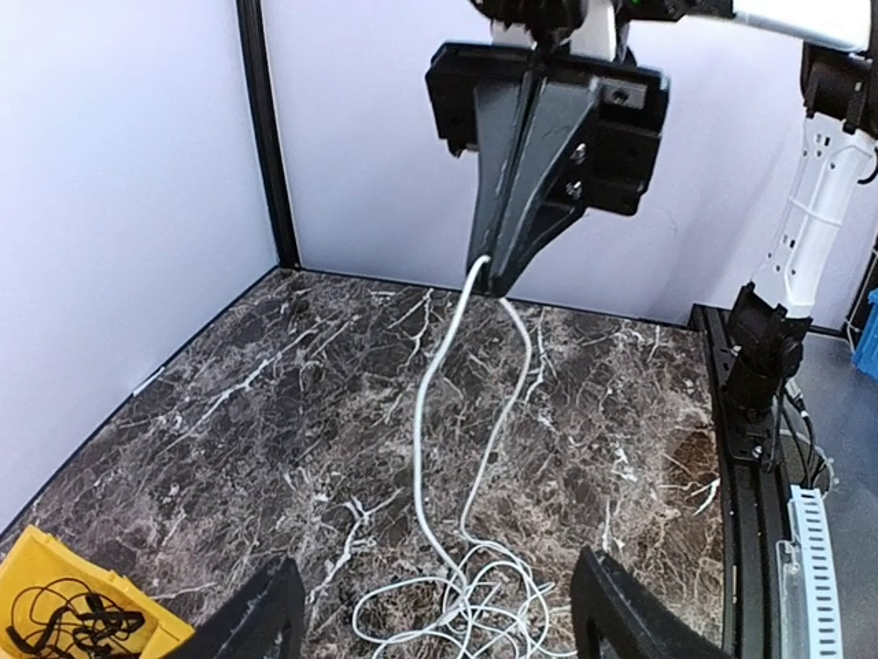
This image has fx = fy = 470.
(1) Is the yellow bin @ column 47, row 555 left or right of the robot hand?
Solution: That's left.
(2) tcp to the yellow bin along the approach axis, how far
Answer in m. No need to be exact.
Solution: 0.12 m along the approach axis.
